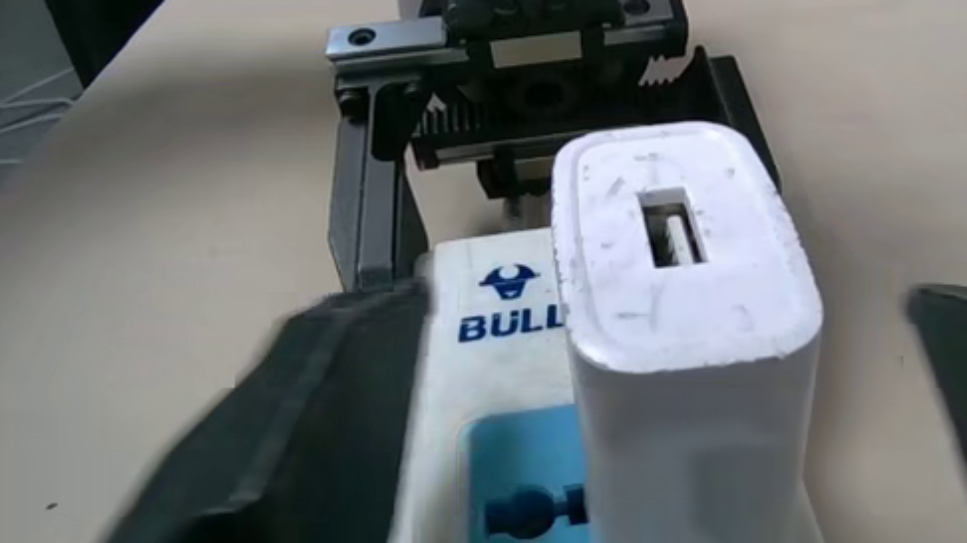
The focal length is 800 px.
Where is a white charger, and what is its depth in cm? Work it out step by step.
Position in the image: (687, 351)
Opposite edges: (576, 392), (813, 362)
Size in the image = √((813 - 576)² + (392 - 362)²) = 239 px
Physical size ≈ 2.2 cm
Distance from the camera = focal length · physical size / size in the image = 800 · 2.2 / 239 = 7.4 cm
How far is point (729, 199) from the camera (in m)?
0.087
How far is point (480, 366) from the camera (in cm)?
12.4
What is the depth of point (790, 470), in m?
0.081
